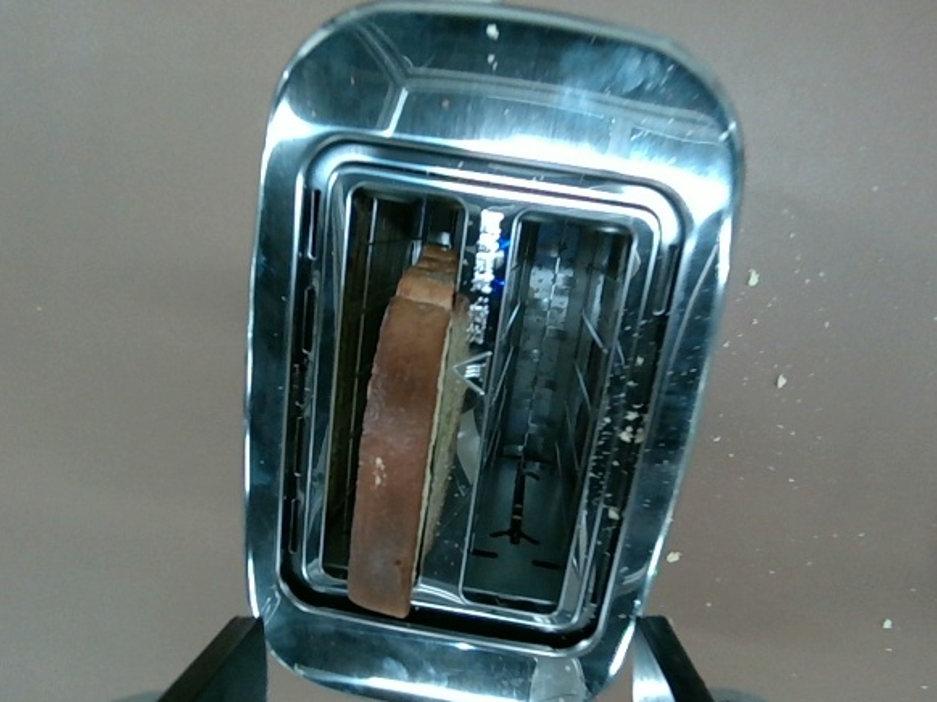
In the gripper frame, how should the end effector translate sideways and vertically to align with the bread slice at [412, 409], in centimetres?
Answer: Go 1.0 cm to the left and 5.8 cm up.
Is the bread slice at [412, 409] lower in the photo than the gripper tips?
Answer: No.
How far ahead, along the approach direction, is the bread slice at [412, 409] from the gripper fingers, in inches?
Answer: Around 0.2 in to go.
